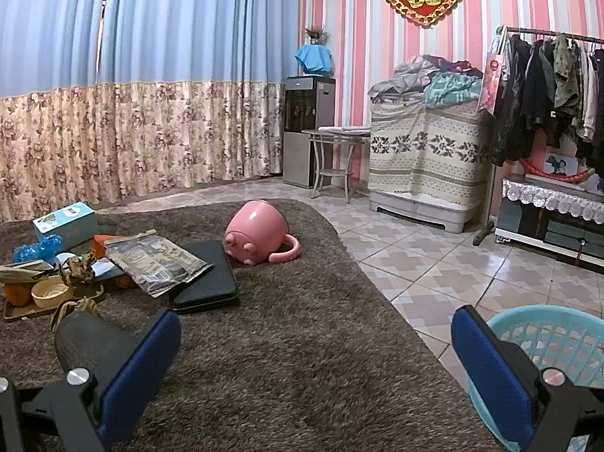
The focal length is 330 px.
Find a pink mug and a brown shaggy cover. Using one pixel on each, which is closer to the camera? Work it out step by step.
Pink mug: pixel (255, 233), depth ~ 42.3 cm
Brown shaggy cover: pixel (302, 423), depth ~ 20.3 cm
Depths: 20.3 < 42.3
Closer: brown shaggy cover
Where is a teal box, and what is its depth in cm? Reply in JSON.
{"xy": [74, 224], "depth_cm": 43.3}
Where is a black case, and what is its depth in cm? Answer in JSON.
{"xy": [217, 289], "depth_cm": 34.4}
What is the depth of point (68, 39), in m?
1.584
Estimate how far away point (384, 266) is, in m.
1.526
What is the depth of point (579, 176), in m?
1.608
